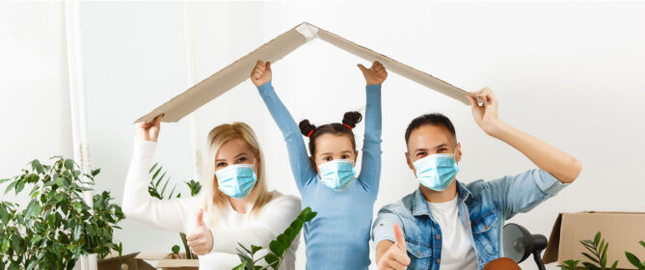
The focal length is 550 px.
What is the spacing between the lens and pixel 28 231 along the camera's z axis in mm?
1941

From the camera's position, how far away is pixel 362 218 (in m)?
1.78

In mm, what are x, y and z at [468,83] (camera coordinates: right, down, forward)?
(581, -206, 2176)

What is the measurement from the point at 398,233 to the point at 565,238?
60 cm

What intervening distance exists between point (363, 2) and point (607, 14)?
3.43 ft

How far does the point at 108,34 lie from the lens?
2527mm

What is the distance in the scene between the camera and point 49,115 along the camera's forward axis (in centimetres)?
241

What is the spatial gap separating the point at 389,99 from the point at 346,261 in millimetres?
941

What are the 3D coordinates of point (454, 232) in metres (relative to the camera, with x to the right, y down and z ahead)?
(0.41, 0.30, 1.68)

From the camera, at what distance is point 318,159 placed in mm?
1800

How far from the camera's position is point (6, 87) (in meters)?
2.29

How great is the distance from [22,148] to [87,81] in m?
0.39

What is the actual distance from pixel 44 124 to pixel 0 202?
44 centimetres

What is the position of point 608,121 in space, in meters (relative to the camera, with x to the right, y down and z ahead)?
(0.98, -0.05, 1.86)

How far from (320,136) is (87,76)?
123cm

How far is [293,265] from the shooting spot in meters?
1.85

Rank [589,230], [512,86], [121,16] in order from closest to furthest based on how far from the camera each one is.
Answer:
[589,230]
[512,86]
[121,16]

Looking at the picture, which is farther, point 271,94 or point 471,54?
point 471,54

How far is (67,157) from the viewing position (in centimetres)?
244

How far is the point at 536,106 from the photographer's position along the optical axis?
201 cm

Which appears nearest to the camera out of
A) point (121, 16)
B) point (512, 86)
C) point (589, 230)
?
point (589, 230)

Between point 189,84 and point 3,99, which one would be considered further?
point 189,84

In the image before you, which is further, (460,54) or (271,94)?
(460,54)
